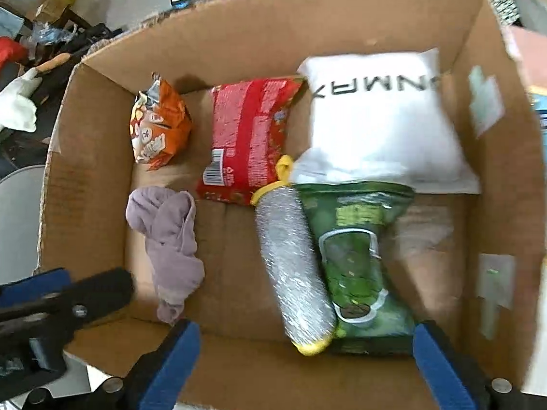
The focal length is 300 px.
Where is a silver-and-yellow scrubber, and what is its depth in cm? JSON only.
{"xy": [293, 262], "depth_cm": 19.0}
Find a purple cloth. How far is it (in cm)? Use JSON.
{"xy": [170, 243], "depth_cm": 20.9}
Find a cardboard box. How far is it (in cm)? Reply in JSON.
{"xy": [81, 184], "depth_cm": 20.8}
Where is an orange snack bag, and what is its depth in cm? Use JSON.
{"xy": [158, 126], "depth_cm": 20.8}
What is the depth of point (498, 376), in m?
0.127
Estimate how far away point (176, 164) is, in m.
0.256
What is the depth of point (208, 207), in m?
0.248
